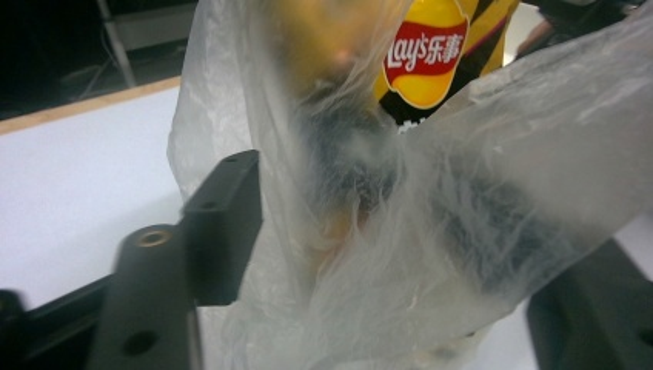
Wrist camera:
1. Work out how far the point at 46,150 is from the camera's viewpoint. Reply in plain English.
Its depth is about 33 centimeters.
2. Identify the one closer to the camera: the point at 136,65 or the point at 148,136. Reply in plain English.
The point at 148,136 is nearer the lens.
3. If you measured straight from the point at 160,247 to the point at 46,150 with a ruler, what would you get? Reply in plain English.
That's roughly 36 centimeters.
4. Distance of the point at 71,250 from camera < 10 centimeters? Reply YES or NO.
NO
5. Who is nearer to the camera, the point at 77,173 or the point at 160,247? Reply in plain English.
The closer one is the point at 160,247.
